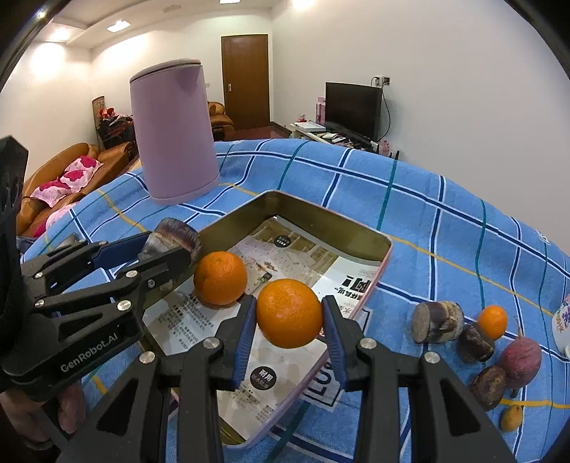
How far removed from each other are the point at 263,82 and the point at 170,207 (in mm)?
4320

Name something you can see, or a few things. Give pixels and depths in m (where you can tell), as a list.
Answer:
- reddish fruit [520, 361]
- small yellow fruit [511, 417]
- orange [289, 312]: 0.104 m
- tray [321, 210]: 0.217 m

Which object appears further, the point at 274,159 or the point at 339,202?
the point at 274,159

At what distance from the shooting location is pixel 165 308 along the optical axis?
175mm

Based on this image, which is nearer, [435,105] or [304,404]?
[304,404]

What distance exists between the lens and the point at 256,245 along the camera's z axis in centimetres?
24.1

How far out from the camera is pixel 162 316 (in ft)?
0.549

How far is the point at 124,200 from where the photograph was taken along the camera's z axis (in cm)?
32.4

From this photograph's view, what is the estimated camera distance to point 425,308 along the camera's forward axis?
14.6cm

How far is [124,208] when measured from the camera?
312 mm

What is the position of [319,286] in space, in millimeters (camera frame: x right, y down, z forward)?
(30, 38, 199)

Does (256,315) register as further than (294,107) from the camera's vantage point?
No

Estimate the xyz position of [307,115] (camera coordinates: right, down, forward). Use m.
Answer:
(0.269, -1.732, 2.541)

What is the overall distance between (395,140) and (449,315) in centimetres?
165.7

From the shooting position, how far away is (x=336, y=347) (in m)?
0.081

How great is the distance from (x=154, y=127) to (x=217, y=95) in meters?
4.147

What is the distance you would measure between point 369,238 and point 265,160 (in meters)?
0.233

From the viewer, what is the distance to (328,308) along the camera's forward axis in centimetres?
10.5
